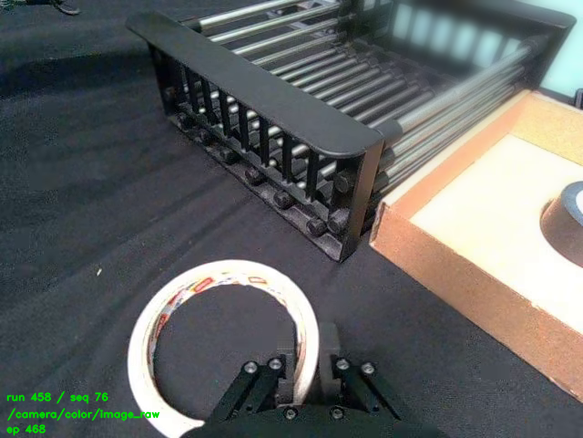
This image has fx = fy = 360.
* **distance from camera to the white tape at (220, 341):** 7.4 inches
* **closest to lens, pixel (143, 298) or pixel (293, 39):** pixel (143, 298)
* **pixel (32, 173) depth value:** 10.7 inches
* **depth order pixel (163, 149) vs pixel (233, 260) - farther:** pixel (163, 149)
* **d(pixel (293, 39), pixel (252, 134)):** 6.5 inches
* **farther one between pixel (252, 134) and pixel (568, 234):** pixel (252, 134)
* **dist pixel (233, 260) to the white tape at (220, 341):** 1.8 inches
